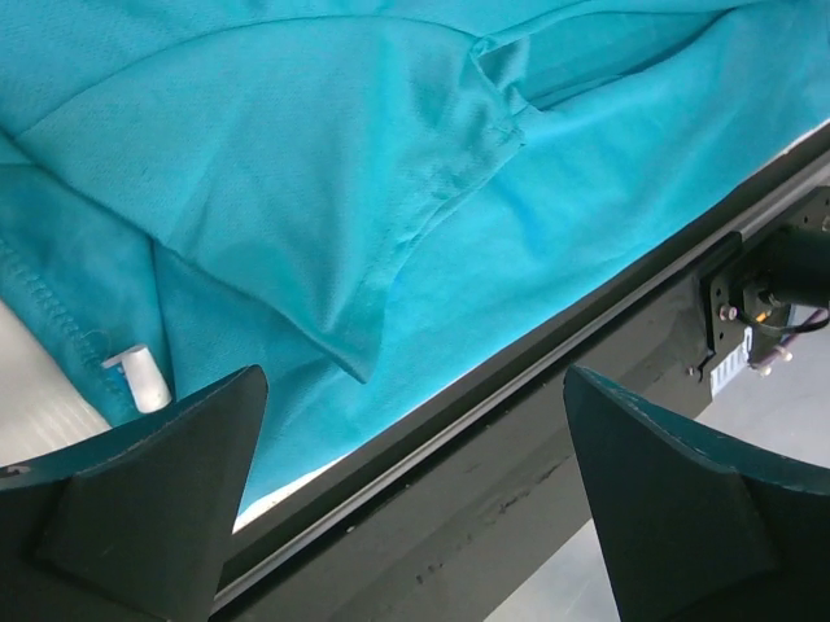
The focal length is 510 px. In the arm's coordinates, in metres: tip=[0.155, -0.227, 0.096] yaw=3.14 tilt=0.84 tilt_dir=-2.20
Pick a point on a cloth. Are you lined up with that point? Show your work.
Cloth: at (231, 193)
Where the gripper would land if it went straight down: (320, 336)
Error right in the image ≈ -0.025 m
Error up in the image ≈ 0.054 m
Image right, in the arm's axes = (cos(yaw), sin(yaw)) = (cos(3.14), sin(3.14)) = (-1.000, 0.002)
Image up, in the arm's axes = (-sin(yaw), cos(yaw)) = (-0.002, -1.000)
Move = error right · image right + error up · image up = -0.025 · (-1.000, 0.002) + 0.054 · (-0.002, -1.000) = (0.025, -0.054) m
Target = tip + move = (0.155, -0.227) + (0.025, -0.054) = (0.180, -0.281) m
Length of the move = √(0.025² + (-0.054)²) = 0.060 m
Lined up (within 0.02 m)? 0.060 ≥ 0.02, so no
